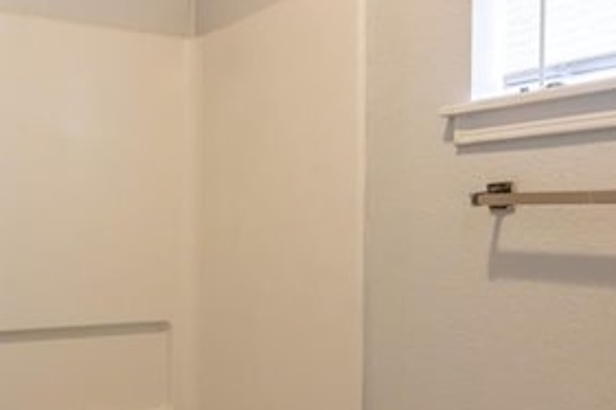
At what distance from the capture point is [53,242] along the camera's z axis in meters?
1.69

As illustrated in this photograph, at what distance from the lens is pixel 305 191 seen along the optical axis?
1.59 m

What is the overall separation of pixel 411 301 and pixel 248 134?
69 cm

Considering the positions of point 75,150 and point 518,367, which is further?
point 75,150

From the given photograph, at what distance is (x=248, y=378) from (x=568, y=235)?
3.11ft

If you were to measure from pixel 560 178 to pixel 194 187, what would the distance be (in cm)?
115

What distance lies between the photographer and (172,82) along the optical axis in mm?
1967

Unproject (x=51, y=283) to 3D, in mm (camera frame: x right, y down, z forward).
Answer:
(-737, 227, 1679)

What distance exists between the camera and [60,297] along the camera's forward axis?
5.56 ft

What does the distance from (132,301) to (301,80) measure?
824mm

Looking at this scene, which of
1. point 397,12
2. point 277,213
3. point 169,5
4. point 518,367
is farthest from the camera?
point 169,5

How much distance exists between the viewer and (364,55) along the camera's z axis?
1.48m

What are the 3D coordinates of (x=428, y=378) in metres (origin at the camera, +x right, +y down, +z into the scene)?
(0.23, 0.35, 1.33)

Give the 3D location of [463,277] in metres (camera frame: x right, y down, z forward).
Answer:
(0.28, 0.14, 1.28)

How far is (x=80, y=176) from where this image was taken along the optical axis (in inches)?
69.0

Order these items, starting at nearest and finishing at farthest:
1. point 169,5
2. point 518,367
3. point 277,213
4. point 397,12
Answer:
point 518,367 → point 397,12 → point 277,213 → point 169,5

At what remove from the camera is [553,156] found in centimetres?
116

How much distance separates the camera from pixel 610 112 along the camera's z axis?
3.56 ft

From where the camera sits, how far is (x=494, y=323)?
1.23 meters

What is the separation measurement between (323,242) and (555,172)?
550 millimetres

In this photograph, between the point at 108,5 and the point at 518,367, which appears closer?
the point at 518,367

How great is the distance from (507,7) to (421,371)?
730 mm
